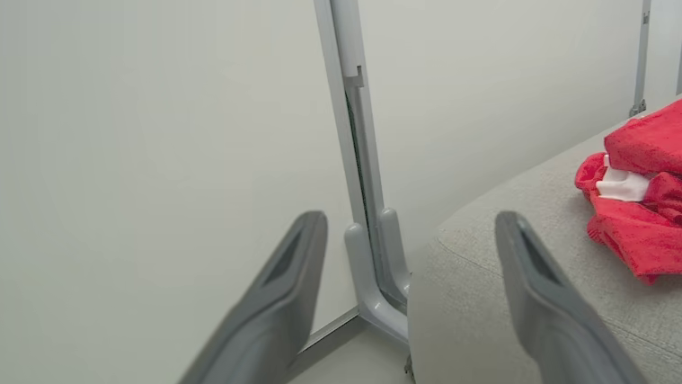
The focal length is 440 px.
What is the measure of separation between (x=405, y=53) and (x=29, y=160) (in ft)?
1.776

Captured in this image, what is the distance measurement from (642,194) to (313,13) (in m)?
0.508

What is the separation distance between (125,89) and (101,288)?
24.3 centimetres

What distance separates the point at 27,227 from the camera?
53.6cm

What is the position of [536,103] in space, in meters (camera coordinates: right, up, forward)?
(0.475, 0.216, 1.005)

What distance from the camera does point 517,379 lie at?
38.4 centimetres

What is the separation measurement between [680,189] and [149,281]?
61.2 centimetres

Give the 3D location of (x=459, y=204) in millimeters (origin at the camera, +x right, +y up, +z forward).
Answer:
(261, -27, 941)

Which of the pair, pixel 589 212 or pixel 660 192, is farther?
pixel 589 212

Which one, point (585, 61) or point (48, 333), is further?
point (585, 61)

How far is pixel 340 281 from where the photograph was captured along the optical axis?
0.802 meters

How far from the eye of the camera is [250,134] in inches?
25.57

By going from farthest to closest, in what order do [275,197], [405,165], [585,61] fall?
[585,61] → [405,165] → [275,197]

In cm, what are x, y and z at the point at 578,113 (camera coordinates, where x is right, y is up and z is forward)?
(65.3, 21.9, 112.1)

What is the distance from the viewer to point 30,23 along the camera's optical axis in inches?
19.51

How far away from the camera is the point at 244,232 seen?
0.679 metres

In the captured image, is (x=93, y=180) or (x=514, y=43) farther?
(x=514, y=43)

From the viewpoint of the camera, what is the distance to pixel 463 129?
2.910ft

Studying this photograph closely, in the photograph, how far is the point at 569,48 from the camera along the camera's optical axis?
1.027m

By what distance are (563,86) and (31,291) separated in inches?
43.92

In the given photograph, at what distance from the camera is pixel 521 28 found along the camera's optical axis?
0.907 metres

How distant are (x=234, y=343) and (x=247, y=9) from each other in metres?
0.604

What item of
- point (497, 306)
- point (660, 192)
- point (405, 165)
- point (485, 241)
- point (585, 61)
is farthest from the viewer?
point (585, 61)
